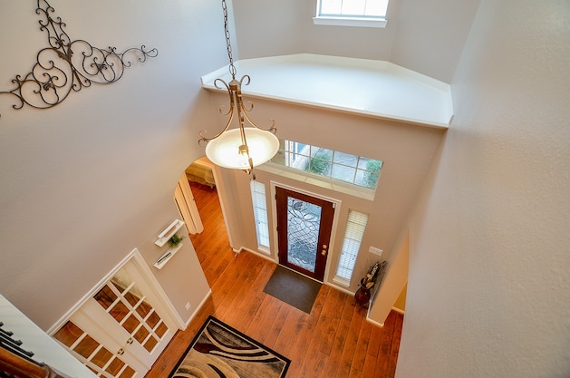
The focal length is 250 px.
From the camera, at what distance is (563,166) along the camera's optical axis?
640mm

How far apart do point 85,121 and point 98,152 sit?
28 cm

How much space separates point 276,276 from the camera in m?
4.78

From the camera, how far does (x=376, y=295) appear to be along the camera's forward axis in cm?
390

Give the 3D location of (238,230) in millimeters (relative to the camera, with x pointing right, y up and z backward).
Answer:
(-896, -808, -4880)

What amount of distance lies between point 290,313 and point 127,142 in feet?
11.4

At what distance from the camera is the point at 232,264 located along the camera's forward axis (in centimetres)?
496

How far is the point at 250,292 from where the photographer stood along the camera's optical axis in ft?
14.8

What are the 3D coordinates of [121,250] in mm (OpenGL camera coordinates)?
(-1755, -664, -2704)

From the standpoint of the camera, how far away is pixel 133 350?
3288mm

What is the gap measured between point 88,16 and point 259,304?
4.21m

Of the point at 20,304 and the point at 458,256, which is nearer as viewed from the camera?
the point at 458,256

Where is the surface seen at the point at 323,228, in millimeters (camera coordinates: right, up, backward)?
(601, -616, -3897)

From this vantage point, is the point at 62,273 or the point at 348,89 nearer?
the point at 62,273

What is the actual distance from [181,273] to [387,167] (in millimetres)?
3151

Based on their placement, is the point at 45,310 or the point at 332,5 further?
the point at 332,5

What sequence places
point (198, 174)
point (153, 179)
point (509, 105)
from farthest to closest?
point (198, 174) > point (153, 179) > point (509, 105)

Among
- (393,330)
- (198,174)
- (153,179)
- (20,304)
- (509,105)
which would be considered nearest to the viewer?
(509,105)

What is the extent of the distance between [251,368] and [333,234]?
7.34 feet

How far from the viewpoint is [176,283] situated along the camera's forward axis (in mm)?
3623

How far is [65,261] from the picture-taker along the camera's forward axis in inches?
86.4

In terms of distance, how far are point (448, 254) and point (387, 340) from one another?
3279mm

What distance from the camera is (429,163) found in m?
2.52
